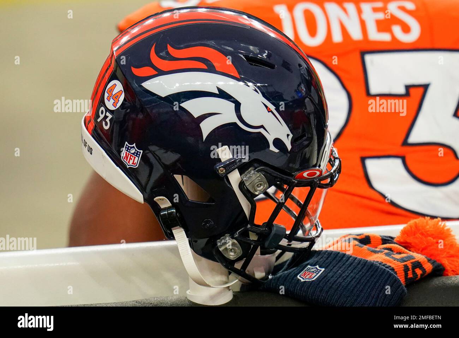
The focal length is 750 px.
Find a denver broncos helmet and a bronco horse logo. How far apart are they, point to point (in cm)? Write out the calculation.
Denver broncos helmet: at (215, 132), depth: about 88.0 cm
Bronco horse logo: at (214, 85), depth: about 88.0 cm
Gap across the image: about 5.6 cm
Depth gap = 88.0 - 88.0 = 0.0 cm
Total distance = sqrt(gap across the image^2 + depth gap^2) = sqrt(5.6^2 + 0.0^2) = 5.6 cm
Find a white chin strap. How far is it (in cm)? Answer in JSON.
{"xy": [206, 266], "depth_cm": 95.4}
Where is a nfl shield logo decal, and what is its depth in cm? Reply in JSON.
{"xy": [310, 273], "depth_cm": 95.5}
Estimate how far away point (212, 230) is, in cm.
91.7
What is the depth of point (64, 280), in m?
0.997
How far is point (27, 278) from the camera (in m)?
0.988
